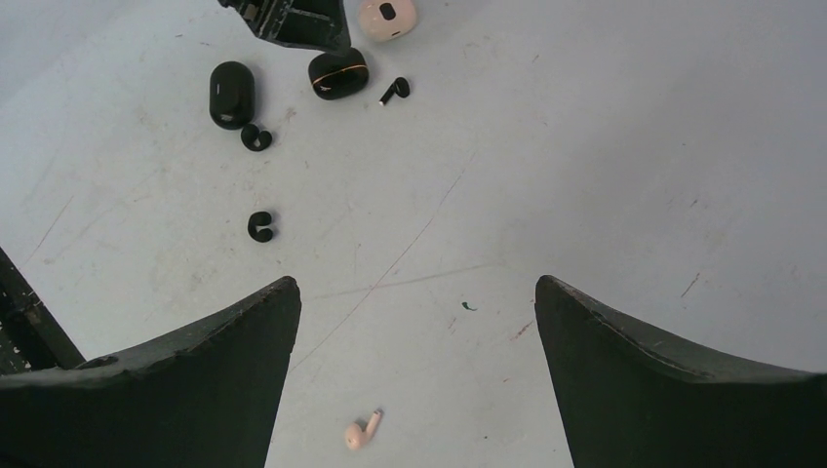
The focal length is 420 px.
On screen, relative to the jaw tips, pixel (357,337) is lower.
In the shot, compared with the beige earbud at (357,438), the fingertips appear higher.
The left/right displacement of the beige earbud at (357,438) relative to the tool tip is 4.3 cm to the left.
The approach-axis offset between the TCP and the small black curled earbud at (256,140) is 22.7 cm.
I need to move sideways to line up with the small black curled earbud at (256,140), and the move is 14.5 cm to the left.
